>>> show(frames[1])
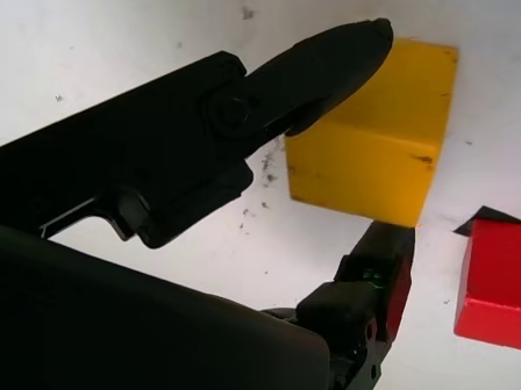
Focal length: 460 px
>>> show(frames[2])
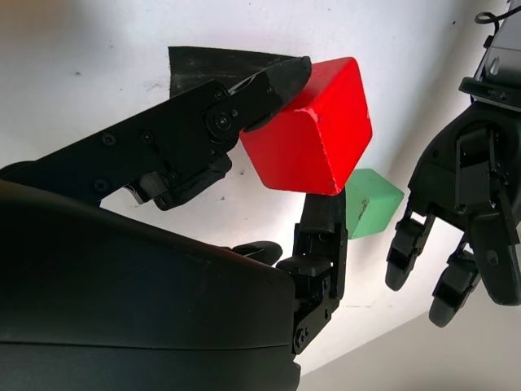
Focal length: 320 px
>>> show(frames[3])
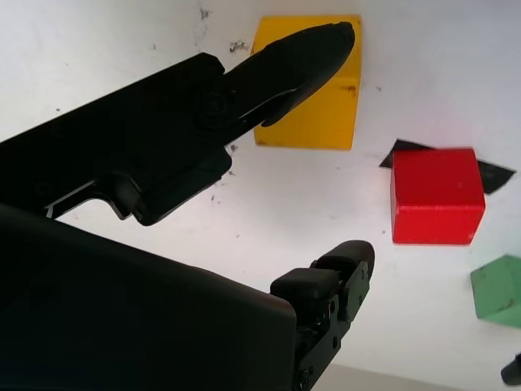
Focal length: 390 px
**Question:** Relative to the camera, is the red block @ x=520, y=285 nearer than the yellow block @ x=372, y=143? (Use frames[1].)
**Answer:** No

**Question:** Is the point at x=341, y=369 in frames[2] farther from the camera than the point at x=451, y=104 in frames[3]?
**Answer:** Yes

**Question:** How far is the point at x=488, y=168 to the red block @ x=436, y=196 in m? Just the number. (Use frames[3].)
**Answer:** 0.062

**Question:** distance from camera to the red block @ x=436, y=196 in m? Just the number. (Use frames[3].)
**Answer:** 0.231

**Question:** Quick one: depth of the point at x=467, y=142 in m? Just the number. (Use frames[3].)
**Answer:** 0.247

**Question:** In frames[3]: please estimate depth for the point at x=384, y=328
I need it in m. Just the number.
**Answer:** 0.524

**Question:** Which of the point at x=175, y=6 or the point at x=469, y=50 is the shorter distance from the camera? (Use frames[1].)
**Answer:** point at x=469, y=50

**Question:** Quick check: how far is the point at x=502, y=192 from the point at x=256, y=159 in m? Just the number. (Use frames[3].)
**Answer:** 0.178

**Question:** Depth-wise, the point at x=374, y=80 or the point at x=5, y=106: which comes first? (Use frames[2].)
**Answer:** point at x=5, y=106

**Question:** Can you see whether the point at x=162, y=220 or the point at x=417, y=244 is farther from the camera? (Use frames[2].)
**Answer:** point at x=417, y=244

